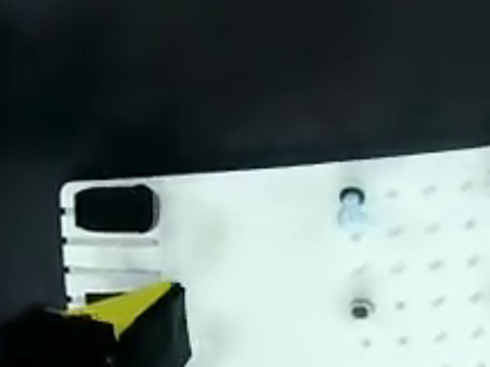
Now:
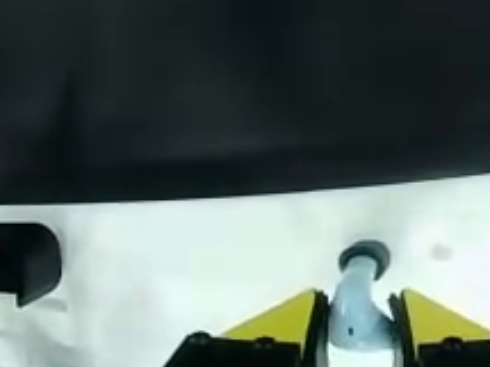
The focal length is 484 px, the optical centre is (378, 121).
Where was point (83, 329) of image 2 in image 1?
[172, 256]
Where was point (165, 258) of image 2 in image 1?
[235, 203]
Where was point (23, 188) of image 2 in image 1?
[122, 168]
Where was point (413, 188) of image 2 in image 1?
[376, 160]
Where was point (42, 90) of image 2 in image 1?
[139, 104]
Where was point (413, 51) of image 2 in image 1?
[377, 91]
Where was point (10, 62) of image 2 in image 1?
[109, 84]
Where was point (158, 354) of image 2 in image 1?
[225, 264]
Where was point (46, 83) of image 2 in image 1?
[143, 100]
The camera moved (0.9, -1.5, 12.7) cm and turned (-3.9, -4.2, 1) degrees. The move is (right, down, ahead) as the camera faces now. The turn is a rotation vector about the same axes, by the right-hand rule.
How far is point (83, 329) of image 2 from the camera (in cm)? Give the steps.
Match in image 1: (172, 256)
Lens distortion: too large to triangulate
Estimated depth ≈ 14.4 cm
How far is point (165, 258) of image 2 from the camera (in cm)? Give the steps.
Match in image 1: (235, 203)
Lens distortion: too large to triangulate
Estimated depth ≈ 14.1 cm
